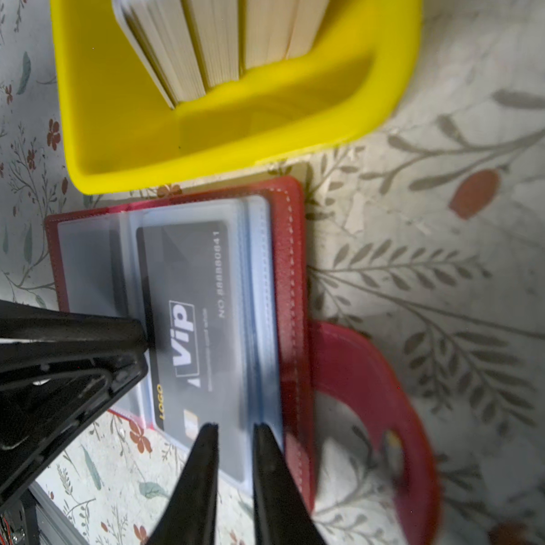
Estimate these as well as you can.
**How much do I need to move up or down, in my own frame, to center the gripper on the yellow tray located at (107, 132) in cm? Roughly is fine.**
Approximately 8 cm up.

**How much do I need to move up or down, in my own frame, to center the gripper on the open red card holder located at (291, 283) in cm? Roughly is fine.**
Approximately 4 cm up.

**How much do I need to move up or down, in my own frame, to center the gripper on the black card located at (188, 283) in cm? Roughly is fine.**
Approximately 3 cm up.

